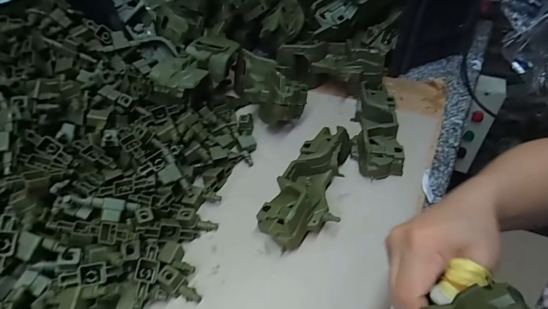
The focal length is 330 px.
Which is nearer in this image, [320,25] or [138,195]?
[138,195]

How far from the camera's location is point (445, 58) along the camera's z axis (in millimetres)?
628

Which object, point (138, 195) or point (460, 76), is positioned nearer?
point (138, 195)

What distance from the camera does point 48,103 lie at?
1.303 ft

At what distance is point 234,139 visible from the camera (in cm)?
47.4

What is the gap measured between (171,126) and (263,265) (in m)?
0.211

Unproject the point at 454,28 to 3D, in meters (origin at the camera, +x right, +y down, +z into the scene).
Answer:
(0.323, -0.226, 0.586)

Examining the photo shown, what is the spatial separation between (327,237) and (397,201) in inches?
4.04

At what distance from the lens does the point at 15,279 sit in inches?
12.46

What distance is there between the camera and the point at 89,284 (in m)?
0.308

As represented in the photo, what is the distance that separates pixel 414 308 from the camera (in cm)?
21.9

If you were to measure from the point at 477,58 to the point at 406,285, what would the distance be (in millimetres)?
575

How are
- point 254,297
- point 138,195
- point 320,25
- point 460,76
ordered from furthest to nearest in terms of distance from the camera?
point 460,76, point 320,25, point 138,195, point 254,297

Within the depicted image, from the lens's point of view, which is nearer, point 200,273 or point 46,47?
point 200,273

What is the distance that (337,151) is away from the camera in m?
0.407

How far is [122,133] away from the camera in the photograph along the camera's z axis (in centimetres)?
41.1

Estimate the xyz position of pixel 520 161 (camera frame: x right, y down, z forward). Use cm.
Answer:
(24.9, 0.7, 32.9)

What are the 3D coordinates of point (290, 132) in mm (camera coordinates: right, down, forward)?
(26, -35, 511)

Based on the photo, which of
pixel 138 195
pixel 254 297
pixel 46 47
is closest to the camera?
pixel 254 297

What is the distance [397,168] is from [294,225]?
16.6 cm

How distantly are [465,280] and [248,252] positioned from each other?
0.213 meters

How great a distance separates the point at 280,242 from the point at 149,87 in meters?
0.299

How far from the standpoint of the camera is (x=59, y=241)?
1.083 ft
